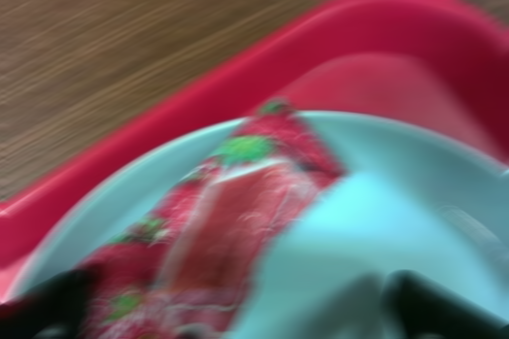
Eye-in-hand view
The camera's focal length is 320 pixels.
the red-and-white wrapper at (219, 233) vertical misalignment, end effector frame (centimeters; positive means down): -1.8
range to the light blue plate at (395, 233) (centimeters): 9.8
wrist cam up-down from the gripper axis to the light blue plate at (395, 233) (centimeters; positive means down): -1.3
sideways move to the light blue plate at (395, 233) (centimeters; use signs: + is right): 4.9
